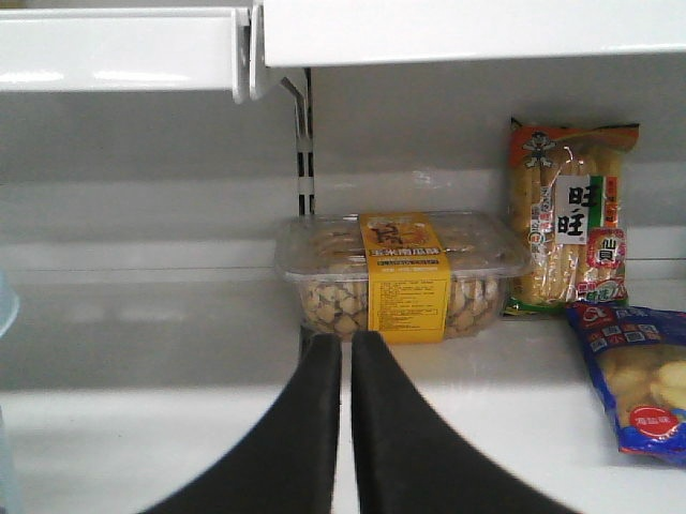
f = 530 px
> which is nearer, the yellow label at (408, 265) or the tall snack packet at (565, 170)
The yellow label sits closer.
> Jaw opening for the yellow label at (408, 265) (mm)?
The yellow label at (408, 265): about 71mm.
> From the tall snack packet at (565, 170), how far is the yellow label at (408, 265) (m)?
That's roughly 0.206m.
